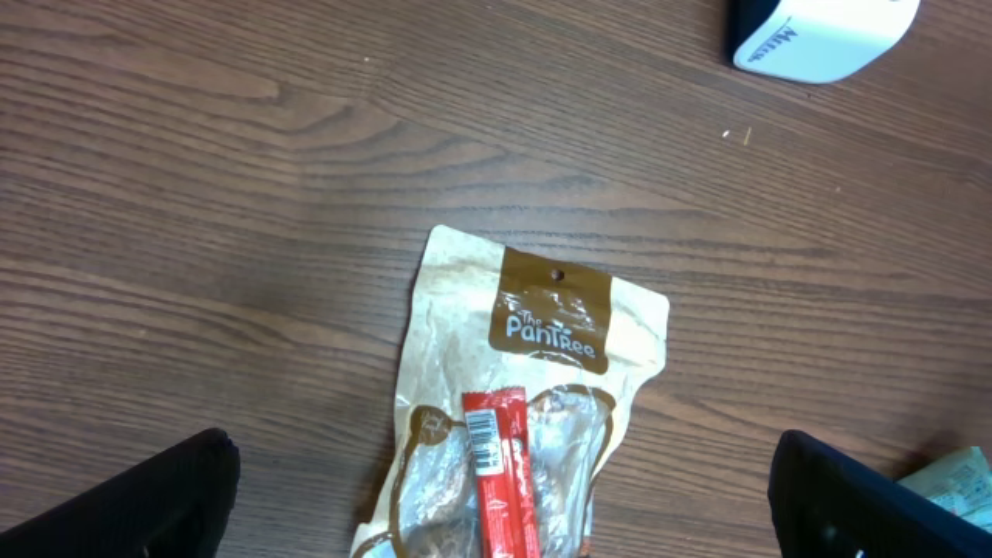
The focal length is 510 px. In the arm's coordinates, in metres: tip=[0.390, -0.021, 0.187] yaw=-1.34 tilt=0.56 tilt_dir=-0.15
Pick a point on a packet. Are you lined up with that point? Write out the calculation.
Packet: at (538, 330)
Where the gripper would land: (418, 363)
Offset right in the image ≈ 0.066 m
Offset up in the image ≈ 0.017 m
Image right, in the arm's axes = (cos(yaw), sin(yaw)) = (cos(-1.34), sin(-1.34)) = (0.229, -0.973)
Image up, in the arm's axes = (-sin(yaw), cos(yaw)) = (0.973, 0.229)
Move = offset right × image right + offset up × image up = 0.066 × (0.229, -0.973) + 0.017 × (0.973, 0.229) = (0.032, -0.060) m
New position = tip + move = (0.390, -0.021) + (0.032, -0.060) = (0.422, -0.081) m
Length of the move = √(0.032² + (-0.060)²) = 0.068 m
Lined up (within 0.02 m)? 0.068 ≥ 0.02, so no
